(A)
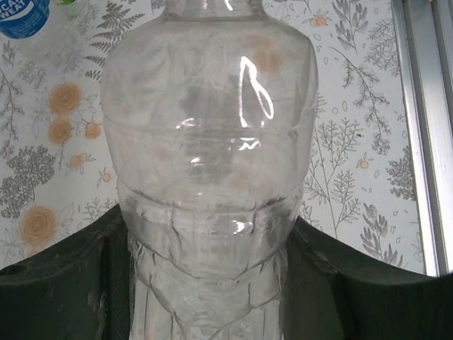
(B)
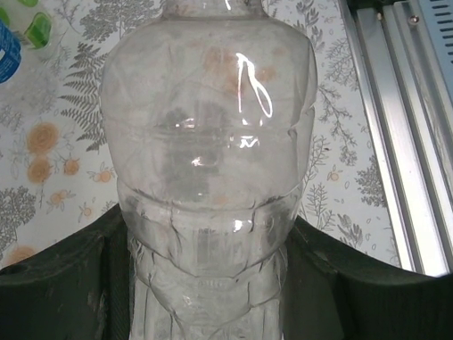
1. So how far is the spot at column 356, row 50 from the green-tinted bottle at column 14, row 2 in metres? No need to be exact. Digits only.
0.39
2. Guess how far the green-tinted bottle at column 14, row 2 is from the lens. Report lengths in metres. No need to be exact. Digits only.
0.35
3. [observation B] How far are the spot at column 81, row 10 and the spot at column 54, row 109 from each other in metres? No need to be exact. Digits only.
0.15
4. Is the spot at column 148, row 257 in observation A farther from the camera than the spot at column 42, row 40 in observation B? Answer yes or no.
no
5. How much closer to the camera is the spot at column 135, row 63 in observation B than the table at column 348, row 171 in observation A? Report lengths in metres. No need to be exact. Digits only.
0.28
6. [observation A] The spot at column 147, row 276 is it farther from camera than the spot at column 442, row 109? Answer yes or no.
no
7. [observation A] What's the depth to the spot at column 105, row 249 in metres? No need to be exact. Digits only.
0.09
